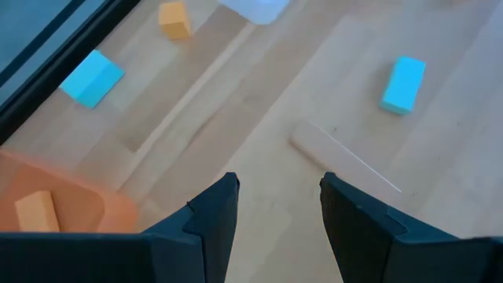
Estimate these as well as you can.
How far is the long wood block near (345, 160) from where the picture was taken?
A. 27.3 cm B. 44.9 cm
A

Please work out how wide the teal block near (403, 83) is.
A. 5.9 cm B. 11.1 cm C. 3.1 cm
C

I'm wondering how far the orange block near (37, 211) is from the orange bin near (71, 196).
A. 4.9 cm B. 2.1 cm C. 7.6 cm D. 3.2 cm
D

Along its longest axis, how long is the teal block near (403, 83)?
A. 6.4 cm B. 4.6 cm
A

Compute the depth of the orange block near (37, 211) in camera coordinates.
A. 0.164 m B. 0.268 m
B

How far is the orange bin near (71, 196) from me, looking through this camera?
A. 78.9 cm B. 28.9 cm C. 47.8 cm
B

